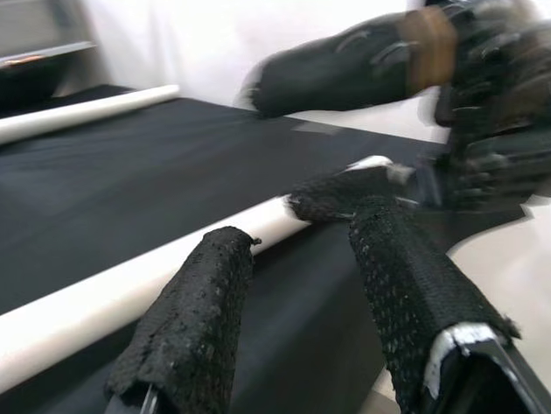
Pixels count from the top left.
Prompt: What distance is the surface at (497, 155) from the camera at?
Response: roughly 11.2 centimetres

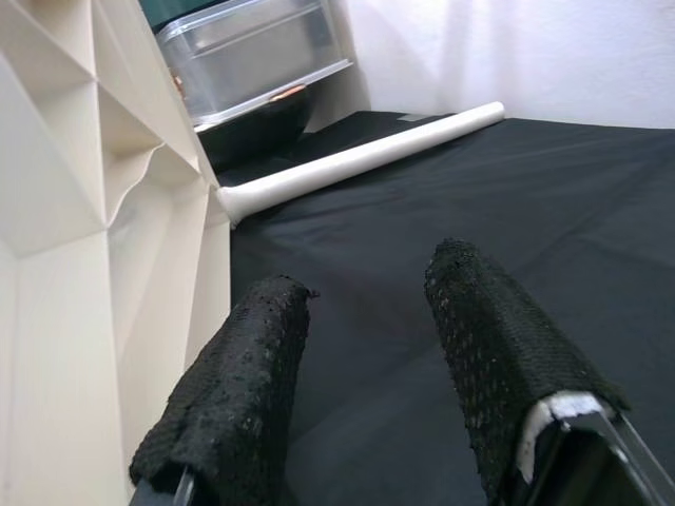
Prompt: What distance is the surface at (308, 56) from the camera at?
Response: roughly 77.8 centimetres

